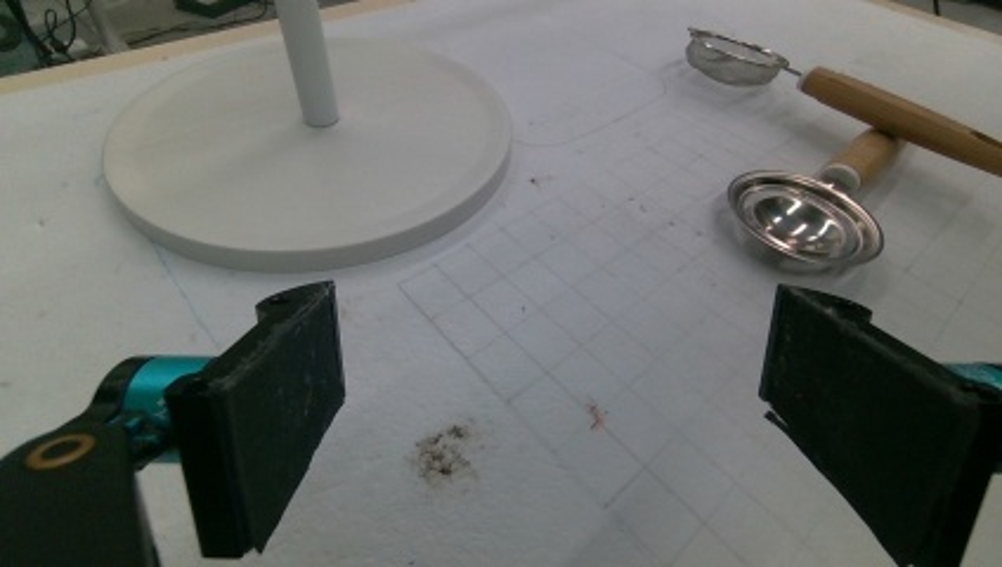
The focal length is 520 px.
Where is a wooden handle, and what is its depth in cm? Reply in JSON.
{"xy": [854, 168], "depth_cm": 26.9}
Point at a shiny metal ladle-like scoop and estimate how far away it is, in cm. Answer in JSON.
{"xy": [802, 216], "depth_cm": 25.4}
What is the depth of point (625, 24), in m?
0.429
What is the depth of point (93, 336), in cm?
19.0
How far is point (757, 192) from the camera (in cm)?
26.4
